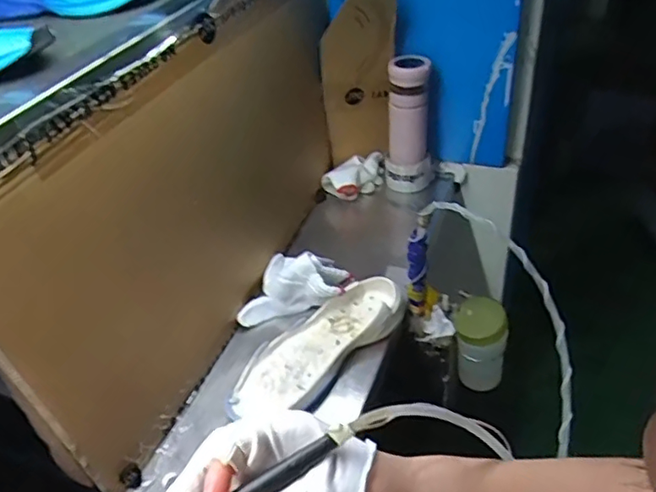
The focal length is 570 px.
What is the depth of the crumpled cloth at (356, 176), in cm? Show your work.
Edges: (321, 185), (382, 162)
True size ≈ 12.1 cm
Size in the image = √((382 - 321)² + (185 - 162)²) = 65 px
Depth = focal length · true size / size in the image = 570 · 12.1 / 65 = 106.1 cm
